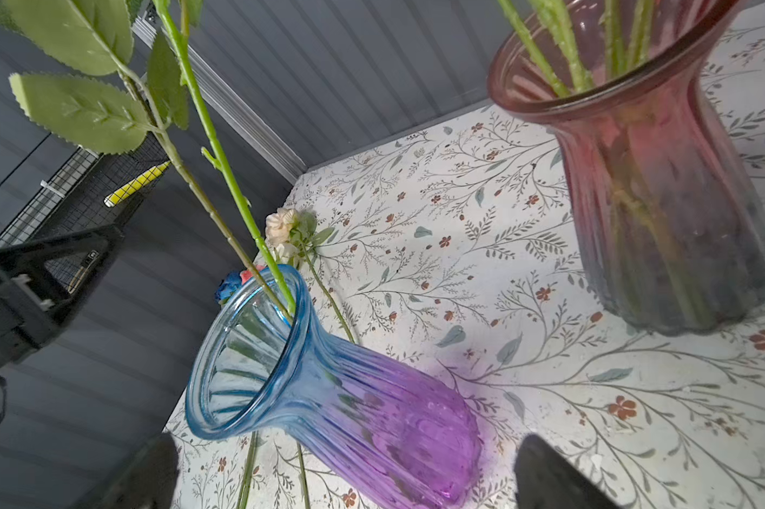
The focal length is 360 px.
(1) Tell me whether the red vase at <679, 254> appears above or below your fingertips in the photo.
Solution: Above.
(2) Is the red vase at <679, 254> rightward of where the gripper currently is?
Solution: Yes.
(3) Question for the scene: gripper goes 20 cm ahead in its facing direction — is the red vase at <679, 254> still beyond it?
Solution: No.
